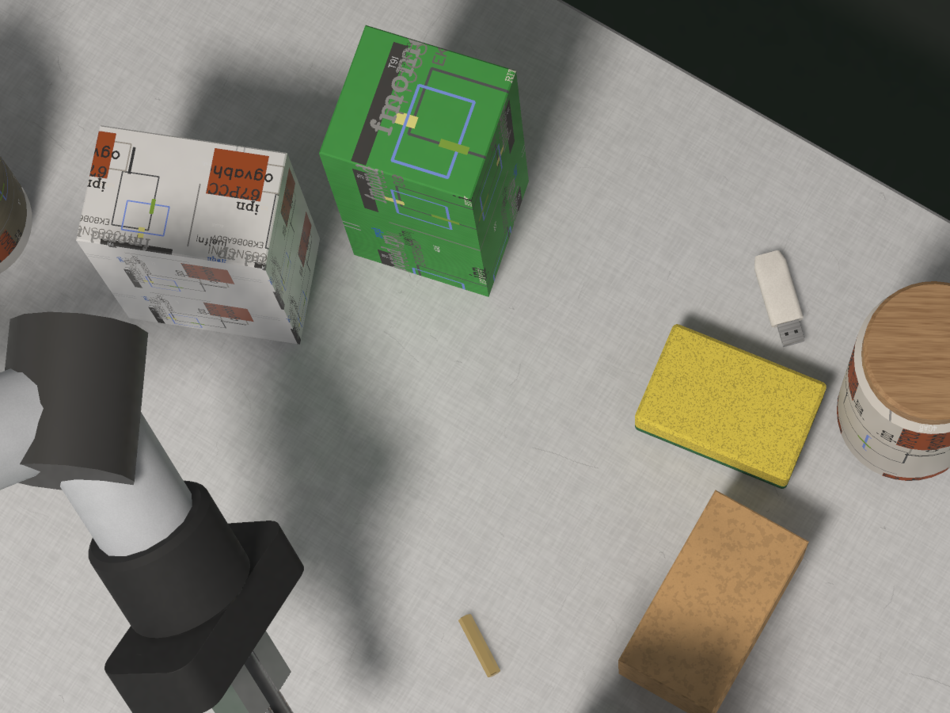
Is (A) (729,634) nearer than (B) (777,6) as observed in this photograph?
Yes

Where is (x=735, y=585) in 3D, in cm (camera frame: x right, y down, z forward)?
(13.3, 11.6, 146.8)

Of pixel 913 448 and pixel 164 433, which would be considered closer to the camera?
pixel 913 448

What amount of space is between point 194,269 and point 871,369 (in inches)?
13.35

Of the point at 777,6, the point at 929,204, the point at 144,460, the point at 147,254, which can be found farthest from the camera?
the point at 929,204

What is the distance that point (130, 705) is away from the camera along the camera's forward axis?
1319 millimetres

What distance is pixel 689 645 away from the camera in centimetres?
146.2

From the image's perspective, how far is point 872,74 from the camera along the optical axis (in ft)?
6.53

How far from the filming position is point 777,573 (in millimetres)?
1468

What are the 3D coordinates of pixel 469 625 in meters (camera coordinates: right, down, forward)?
(-0.003, 0.142, 1.520)

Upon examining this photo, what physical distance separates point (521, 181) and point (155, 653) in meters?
0.38

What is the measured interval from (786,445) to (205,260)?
1.067 feet

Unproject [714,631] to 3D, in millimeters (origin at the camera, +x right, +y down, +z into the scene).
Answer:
(122, 139, 1463)

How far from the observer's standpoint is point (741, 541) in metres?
1.47

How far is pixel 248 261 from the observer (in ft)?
4.64

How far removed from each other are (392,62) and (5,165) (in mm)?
253

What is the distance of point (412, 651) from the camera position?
152.5 centimetres

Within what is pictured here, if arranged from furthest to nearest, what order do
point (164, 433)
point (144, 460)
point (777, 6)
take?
point (777, 6)
point (164, 433)
point (144, 460)

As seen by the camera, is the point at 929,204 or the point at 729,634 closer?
the point at 729,634

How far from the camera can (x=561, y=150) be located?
1585mm

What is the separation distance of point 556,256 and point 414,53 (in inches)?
8.05

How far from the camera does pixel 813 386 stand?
1519mm

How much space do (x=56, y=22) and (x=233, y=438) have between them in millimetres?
261
